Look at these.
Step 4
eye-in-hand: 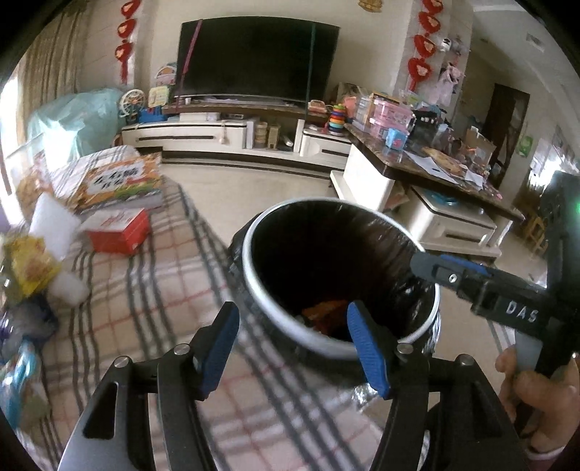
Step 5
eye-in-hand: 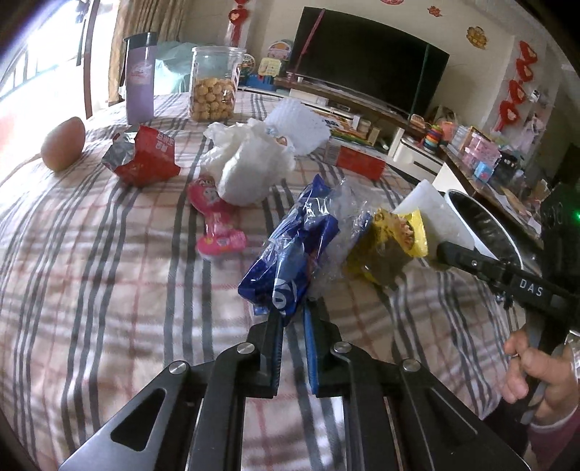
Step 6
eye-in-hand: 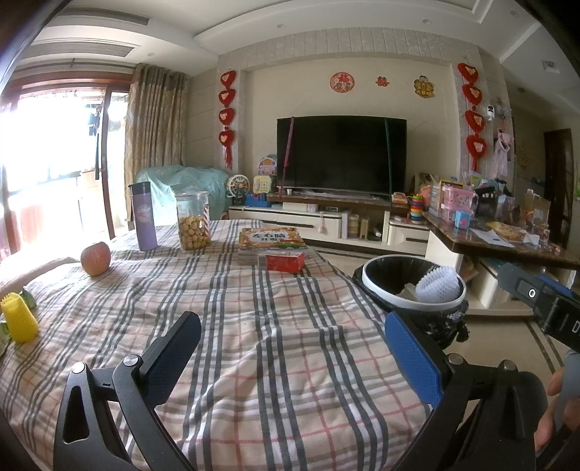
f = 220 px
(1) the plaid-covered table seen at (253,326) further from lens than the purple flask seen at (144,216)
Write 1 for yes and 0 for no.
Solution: 0
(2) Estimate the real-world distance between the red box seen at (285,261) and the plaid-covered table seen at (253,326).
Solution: Around 163 millimeters
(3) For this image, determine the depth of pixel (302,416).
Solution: Around 160 millimeters
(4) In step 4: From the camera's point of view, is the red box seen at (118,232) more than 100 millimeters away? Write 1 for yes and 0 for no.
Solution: 1
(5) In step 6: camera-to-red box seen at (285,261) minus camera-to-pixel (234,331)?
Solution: Around 146 millimeters
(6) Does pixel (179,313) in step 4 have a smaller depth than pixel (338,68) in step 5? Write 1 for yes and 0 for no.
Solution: 1
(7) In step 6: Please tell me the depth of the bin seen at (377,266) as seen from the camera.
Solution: Around 429 millimeters
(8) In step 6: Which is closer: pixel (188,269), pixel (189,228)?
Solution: Pixel (188,269)
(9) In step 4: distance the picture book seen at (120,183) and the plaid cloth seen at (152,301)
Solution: Around 223 millimeters
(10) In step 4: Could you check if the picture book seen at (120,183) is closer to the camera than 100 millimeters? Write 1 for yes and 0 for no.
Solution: 0
